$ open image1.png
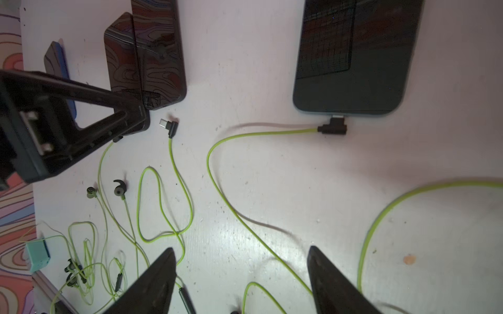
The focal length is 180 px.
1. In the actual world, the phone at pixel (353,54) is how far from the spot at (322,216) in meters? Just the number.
0.120
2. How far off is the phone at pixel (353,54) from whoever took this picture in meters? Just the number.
0.129
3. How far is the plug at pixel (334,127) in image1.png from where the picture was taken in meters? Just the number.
0.139
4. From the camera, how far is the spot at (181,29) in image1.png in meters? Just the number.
0.207
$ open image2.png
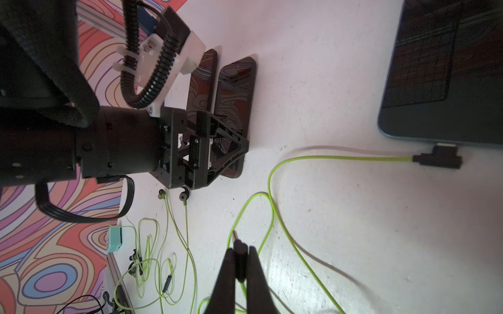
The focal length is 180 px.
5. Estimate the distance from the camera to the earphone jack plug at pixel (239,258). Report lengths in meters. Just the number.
0.084
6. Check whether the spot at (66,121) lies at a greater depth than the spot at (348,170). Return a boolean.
False
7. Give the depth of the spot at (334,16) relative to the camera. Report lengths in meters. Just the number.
0.166
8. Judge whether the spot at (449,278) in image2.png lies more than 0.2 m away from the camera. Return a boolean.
False
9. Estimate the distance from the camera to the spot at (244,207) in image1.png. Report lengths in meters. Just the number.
0.185
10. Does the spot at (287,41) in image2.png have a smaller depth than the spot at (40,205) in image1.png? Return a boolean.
True
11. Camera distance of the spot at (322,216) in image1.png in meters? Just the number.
0.151
